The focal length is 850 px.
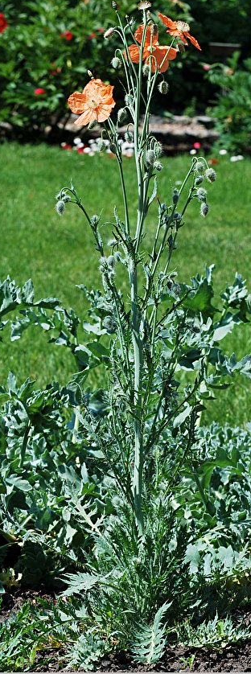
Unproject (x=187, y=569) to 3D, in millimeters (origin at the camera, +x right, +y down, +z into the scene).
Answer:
(161, 600, 2178)

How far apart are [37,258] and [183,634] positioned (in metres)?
3.75

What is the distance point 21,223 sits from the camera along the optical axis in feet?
20.7

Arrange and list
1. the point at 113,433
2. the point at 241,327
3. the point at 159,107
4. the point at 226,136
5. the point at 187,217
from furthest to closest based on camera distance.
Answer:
the point at 159,107 → the point at 226,136 → the point at 187,217 → the point at 241,327 → the point at 113,433

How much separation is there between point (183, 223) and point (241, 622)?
3.35 feet

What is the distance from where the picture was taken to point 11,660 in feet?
6.69

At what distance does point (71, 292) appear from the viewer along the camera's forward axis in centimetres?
495

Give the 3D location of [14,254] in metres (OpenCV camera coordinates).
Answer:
(-0.74, -0.54, 5.58)

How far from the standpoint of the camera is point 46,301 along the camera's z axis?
255 cm

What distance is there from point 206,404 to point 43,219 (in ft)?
10.1

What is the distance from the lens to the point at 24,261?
5452 millimetres

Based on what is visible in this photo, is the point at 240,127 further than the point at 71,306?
Yes

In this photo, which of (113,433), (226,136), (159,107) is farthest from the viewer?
(159,107)

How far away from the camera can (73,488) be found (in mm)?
2406

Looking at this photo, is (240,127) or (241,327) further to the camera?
(240,127)

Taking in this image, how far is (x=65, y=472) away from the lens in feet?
8.23

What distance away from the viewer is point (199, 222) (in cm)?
648

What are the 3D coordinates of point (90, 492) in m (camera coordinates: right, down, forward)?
(-0.10, 0.44, 2.41)

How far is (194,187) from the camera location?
2026 mm

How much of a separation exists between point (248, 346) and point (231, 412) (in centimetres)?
66

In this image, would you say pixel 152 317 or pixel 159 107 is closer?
pixel 152 317

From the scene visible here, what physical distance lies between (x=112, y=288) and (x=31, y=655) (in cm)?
91

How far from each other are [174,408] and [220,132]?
7402mm
